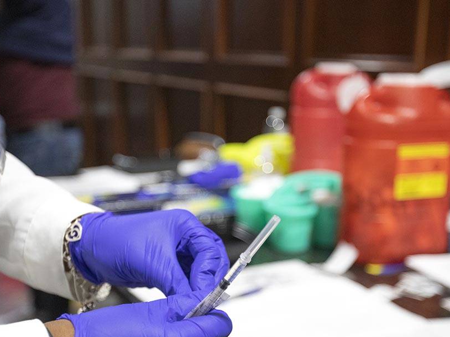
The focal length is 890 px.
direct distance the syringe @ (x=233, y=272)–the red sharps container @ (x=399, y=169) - 47.6 cm.
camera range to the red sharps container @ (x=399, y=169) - 112.7 cm.
